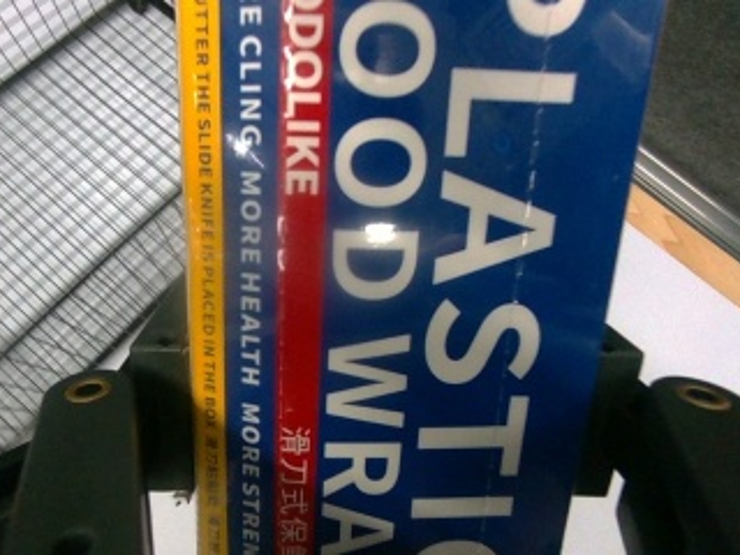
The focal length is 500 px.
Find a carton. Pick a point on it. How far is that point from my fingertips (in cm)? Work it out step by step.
Where the fingertips would meet: pixel (348, 306), depth ≈ 11.2 cm
Carton: pixel (422, 276), depth ≈ 5.3 cm
Ahead = object depth − fingertip depth = 5.3 − 11.2 = -5.9 cm
Right of the fingertips ≈ 0.3 cm
Down from the fingertips ≈ -0.7 cm
Distance = √(ahead² + right² + down²) = √((-5.9)² + 0.3² + (-0.7)²) = 5.9 cm
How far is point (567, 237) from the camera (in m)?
0.053
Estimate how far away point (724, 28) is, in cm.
124.2
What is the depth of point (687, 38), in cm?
122.2
